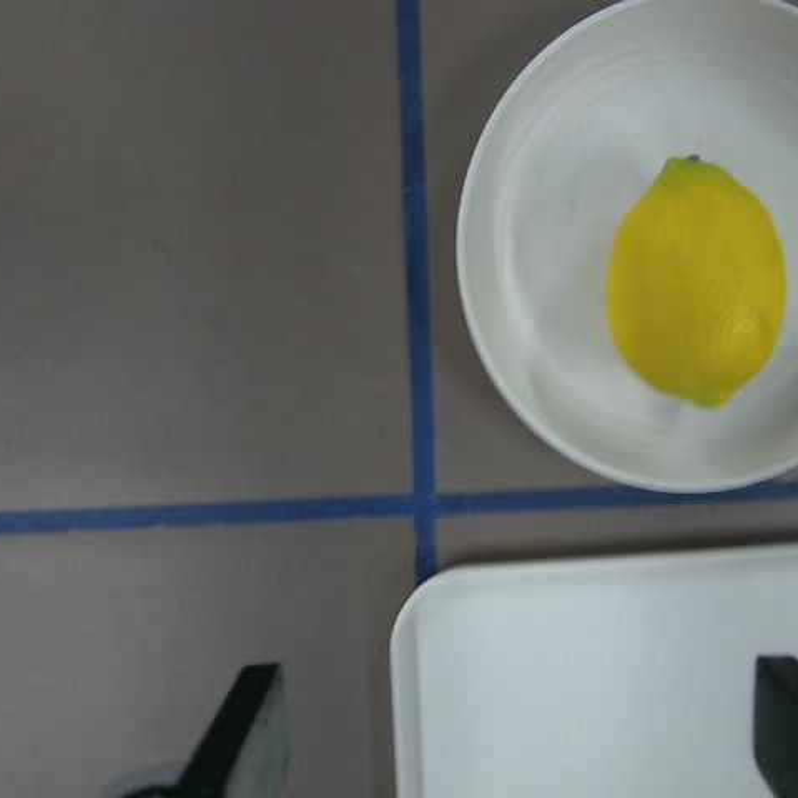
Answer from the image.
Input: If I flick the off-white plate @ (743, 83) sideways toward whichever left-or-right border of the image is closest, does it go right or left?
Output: Right
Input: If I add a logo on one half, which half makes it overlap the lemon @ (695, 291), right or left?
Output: Right
